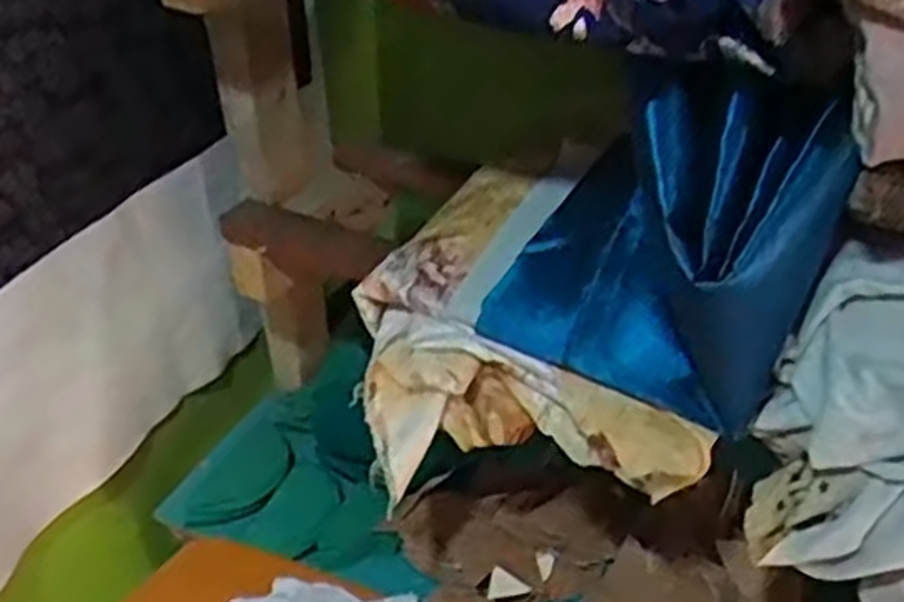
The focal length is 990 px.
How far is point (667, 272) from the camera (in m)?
0.50
